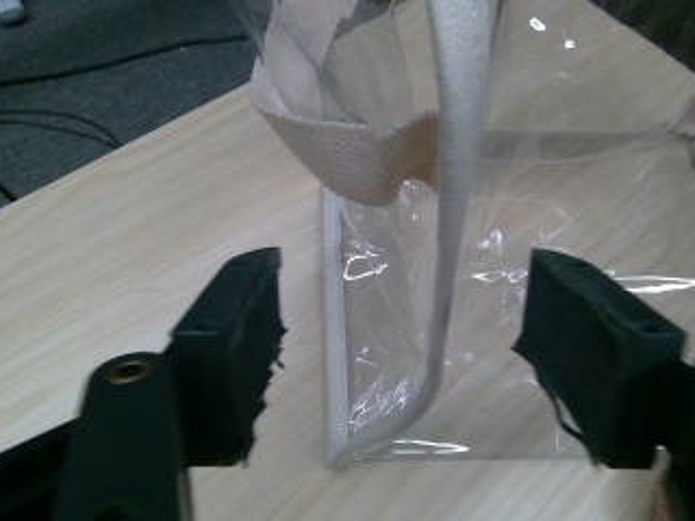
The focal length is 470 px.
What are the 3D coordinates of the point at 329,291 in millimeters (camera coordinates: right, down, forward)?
(-10, 17, 257)

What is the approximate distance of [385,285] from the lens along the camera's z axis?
25.9cm

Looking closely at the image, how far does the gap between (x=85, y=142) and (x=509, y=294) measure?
1.112 m

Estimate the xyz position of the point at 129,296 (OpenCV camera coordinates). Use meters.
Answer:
(-0.116, 0.019, 0.255)

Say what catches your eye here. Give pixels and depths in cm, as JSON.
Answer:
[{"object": "beige strap", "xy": [337, 142], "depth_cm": 12.4}]

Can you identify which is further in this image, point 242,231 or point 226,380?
point 242,231

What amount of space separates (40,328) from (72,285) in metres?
0.027

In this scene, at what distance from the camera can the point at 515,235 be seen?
0.899ft

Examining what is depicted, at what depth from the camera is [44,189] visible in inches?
11.22

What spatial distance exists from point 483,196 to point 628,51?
0.610 feet

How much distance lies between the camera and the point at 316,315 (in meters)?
0.251

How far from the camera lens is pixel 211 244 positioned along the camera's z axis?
0.884 feet

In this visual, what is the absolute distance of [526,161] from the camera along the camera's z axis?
0.979 ft

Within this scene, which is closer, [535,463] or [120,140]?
[535,463]

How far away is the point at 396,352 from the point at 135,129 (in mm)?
1064

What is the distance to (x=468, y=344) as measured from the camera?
0.245 m

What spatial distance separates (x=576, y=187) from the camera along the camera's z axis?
29.0cm

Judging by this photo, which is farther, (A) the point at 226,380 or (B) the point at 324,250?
(B) the point at 324,250
